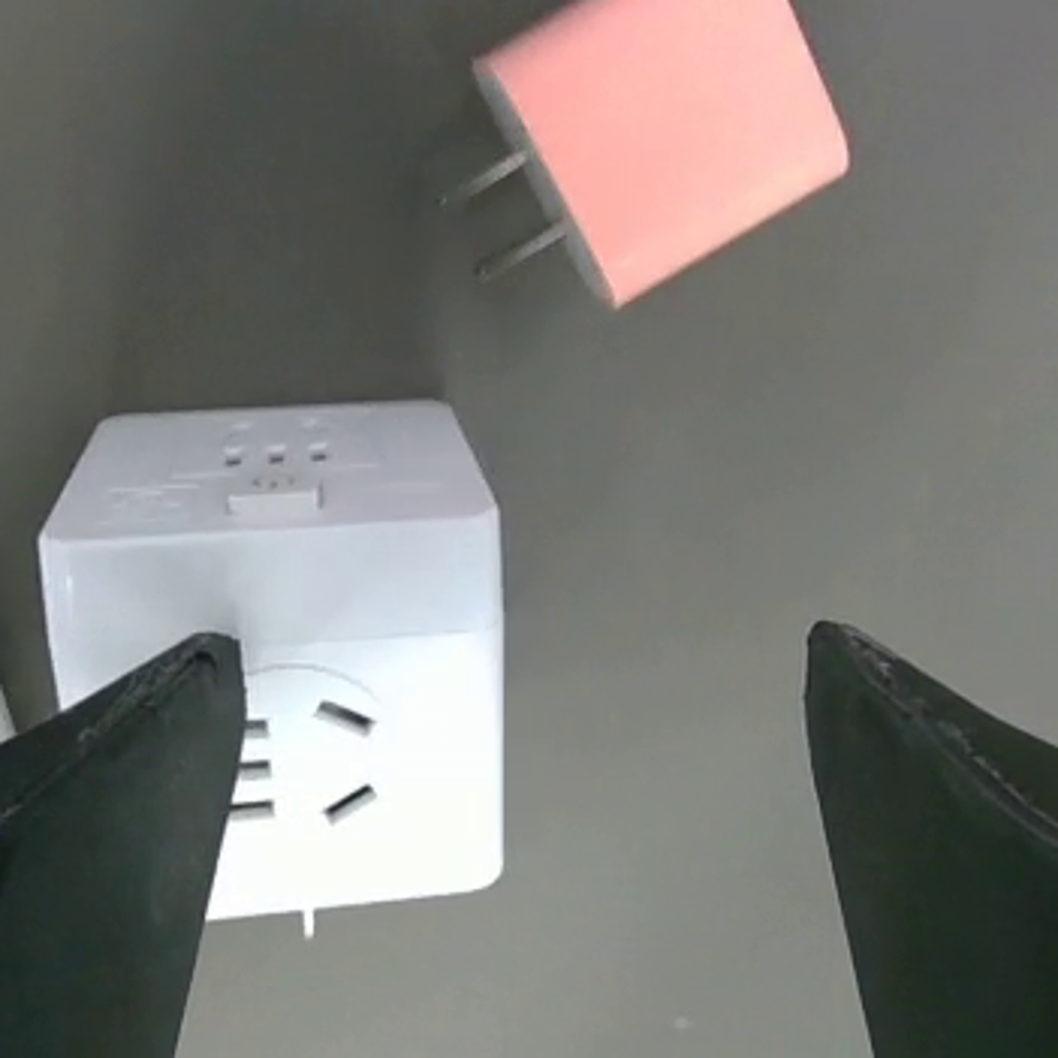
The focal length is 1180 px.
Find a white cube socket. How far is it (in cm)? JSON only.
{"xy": [324, 535], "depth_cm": 14.9}
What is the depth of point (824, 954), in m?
0.27
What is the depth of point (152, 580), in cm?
14.7
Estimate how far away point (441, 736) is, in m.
0.16
